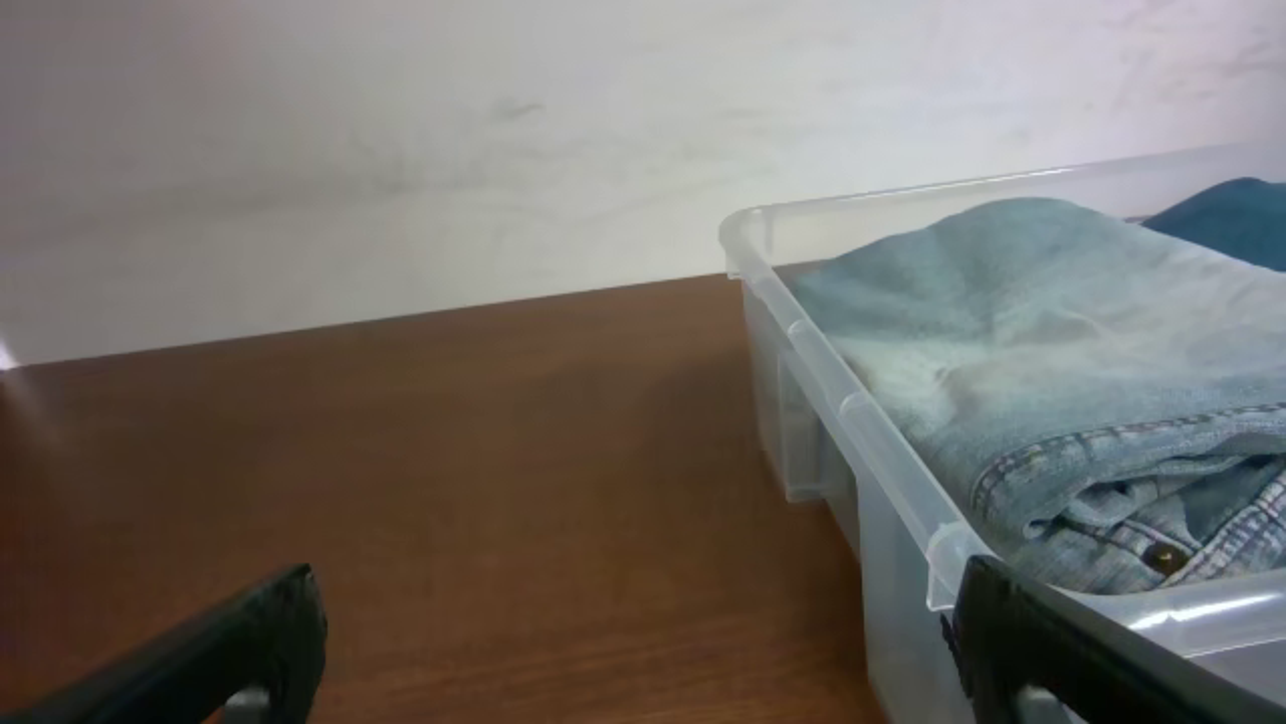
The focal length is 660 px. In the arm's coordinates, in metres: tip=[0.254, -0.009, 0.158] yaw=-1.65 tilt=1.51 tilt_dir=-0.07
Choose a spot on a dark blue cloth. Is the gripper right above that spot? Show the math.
Dark blue cloth: pixel (1230, 220)
Going straight down, the gripper lands: below the picture
Offset right in the picture ≈ 0.305 m
Offset up in the picture ≈ 0.270 m
Picture right, in the arm's axes = (cos(yaw), sin(yaw)) = (cos(-1.65), sin(-1.65)) = (-0.079, -0.997)
Picture up, in the arm's axes = (-sin(yaw), cos(yaw)) = (0.997, -0.079)
Move = offset right × picture right + offset up × picture up = 0.305 × (-0.079, -0.997) + 0.270 × (0.997, -0.079) = (0.245, -0.325) m
Goal = tip + move = (0.254, -0.009) + (0.245, -0.325) = (0.499, -0.334) m
Distance to move = √(0.245² + (-0.325)²) = 0.407 m
Lined up (within 0.02 m)? 0.407 ≥ 0.02, so no
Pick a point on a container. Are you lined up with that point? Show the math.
Container: pixel (784, 242)
Going straight down, the gripper lands: below the picture
Offset right in the picture ≈ 0.073 m
Offset up in the picture ≈ 0.293 m
Picture right, in the arm's axes = (cos(yaw), sin(yaw)) = (cos(-1.65), sin(-1.65)) = (-0.079, -0.997)
Picture up, in the arm's axes = (-sin(yaw), cos(yaw)) = (0.997, -0.079)
Move = offset right × picture right + offset up × picture up = 0.073 × (-0.079, -0.997) + 0.293 × (0.997, -0.079) = (0.286, -0.096) m
Goal = tip + move = (0.254, -0.009) + (0.286, -0.096) = (0.540, -0.105) m
Distance to move = √(0.286² + (-0.096)²) = 0.302 m
Lined up (within 0.02 m)? 0.302 ≥ 0.02, so no
